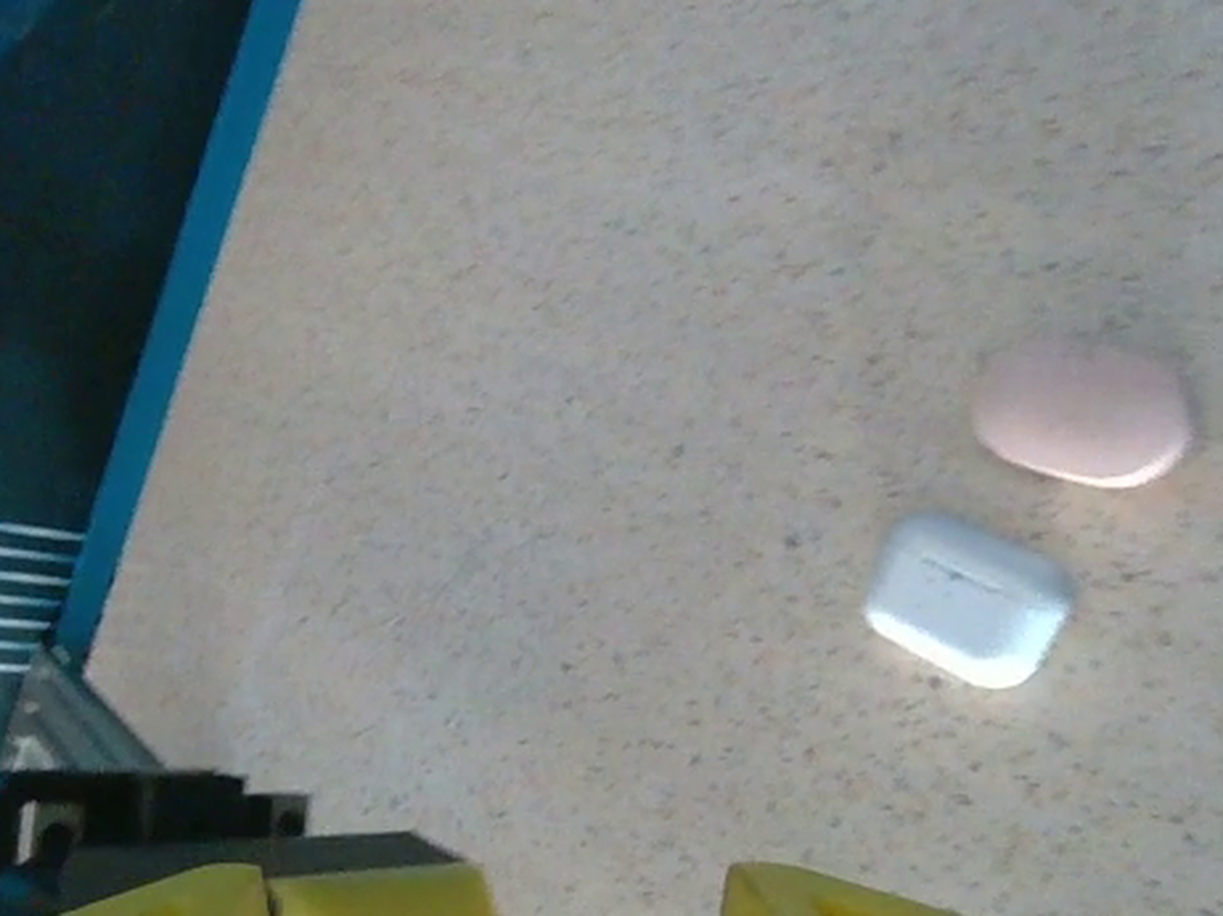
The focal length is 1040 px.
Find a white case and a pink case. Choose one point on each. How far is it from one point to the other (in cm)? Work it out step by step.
White case: at (970, 599), depth ≈ 32.4 cm
Pink case: at (1078, 409), depth ≈ 30.6 cm
Gap across the image ≈ 6.3 cm
Depth gap = 32.4 − 30.6 = 1.8 cm
Total distance = √(gap across the image² + depth gap²) = √(6.3² + 1.8²) = 6.6 cm
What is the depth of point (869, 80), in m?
0.39
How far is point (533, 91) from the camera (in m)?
0.51
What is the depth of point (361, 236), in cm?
58.8
